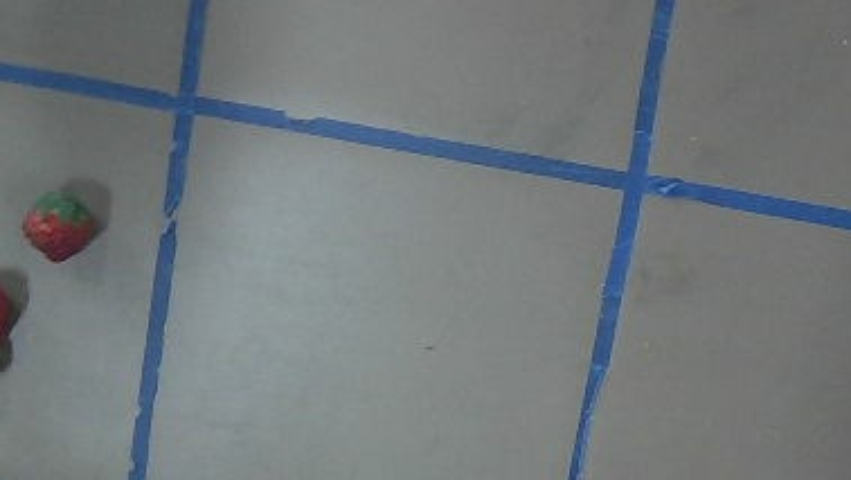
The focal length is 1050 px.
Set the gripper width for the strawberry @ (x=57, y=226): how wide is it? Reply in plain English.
In reality, the strawberry @ (x=57, y=226) is 3.3 cm wide.

